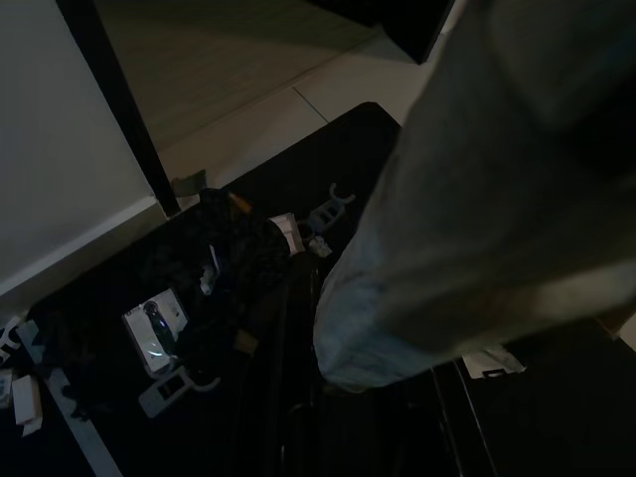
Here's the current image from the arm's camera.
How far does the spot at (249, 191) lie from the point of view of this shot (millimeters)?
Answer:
roughly 902 mm
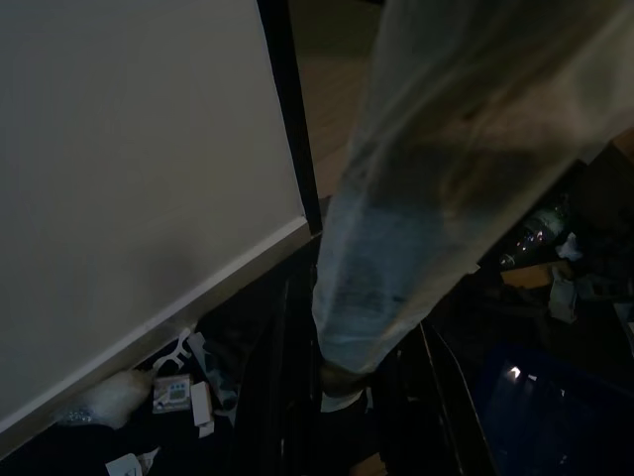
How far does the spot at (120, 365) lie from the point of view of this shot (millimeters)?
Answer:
roughly 827 mm
